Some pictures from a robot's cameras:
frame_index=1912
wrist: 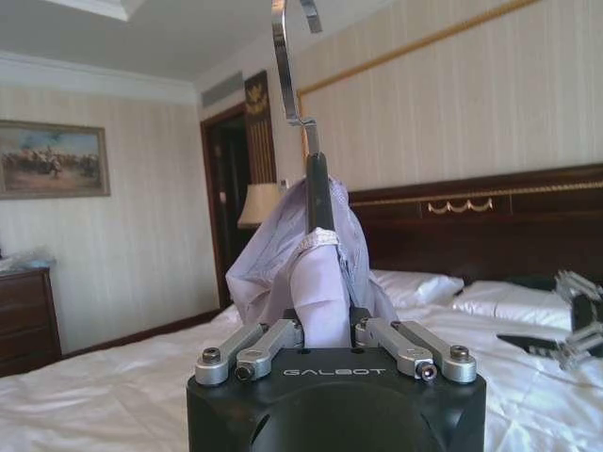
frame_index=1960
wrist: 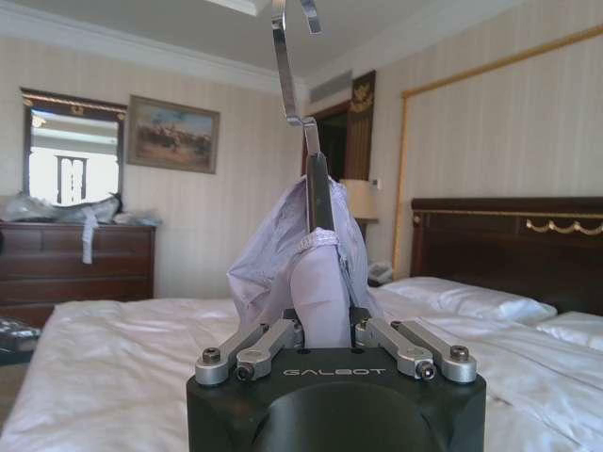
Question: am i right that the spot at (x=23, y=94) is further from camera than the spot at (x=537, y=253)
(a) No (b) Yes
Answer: b

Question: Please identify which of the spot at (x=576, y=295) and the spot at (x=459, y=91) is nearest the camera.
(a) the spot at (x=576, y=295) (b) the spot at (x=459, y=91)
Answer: a

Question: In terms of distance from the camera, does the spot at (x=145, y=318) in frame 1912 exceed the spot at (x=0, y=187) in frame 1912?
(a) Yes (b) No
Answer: a

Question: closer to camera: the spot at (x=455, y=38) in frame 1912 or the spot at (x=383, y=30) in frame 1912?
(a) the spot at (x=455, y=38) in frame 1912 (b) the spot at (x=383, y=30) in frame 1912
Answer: a

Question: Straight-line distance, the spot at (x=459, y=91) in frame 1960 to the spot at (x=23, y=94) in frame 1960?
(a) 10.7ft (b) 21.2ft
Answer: a

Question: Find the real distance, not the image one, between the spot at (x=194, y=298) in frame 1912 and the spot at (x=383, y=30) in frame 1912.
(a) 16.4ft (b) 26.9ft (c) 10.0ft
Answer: c

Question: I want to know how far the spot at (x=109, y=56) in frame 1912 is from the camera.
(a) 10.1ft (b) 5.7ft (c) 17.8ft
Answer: a

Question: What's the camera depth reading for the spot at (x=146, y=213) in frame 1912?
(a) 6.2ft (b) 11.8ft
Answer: b

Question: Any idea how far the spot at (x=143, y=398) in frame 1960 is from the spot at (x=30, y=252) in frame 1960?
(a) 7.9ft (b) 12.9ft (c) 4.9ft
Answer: a

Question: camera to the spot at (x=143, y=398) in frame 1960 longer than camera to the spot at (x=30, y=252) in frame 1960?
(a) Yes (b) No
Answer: b

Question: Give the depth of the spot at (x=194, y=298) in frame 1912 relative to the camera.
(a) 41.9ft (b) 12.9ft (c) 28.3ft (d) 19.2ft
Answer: b

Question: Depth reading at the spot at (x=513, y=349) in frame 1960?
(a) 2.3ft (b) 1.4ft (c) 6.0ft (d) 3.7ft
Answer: d

